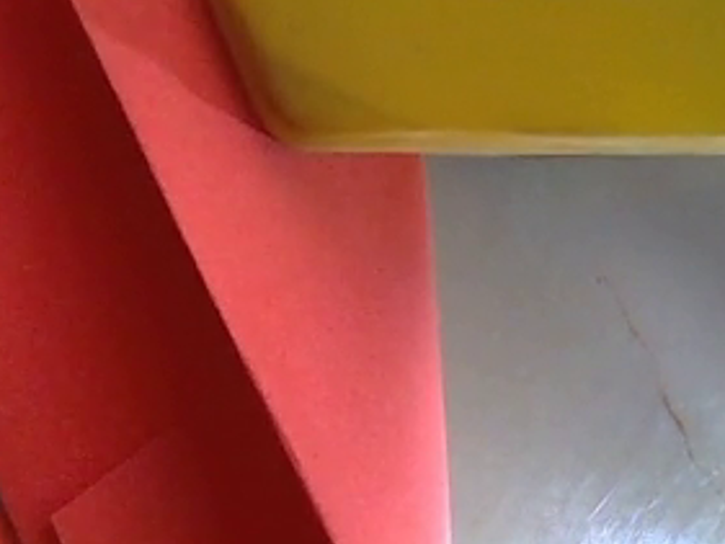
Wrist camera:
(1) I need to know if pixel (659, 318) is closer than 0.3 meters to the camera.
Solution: yes
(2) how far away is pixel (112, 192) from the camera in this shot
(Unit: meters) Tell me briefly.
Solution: Somewhere near 0.077 meters.
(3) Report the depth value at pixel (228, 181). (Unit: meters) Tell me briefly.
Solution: Approximately 0.072 meters.
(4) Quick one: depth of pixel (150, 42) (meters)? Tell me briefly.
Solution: Looks like 0.069 meters.
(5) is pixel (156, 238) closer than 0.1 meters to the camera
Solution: yes
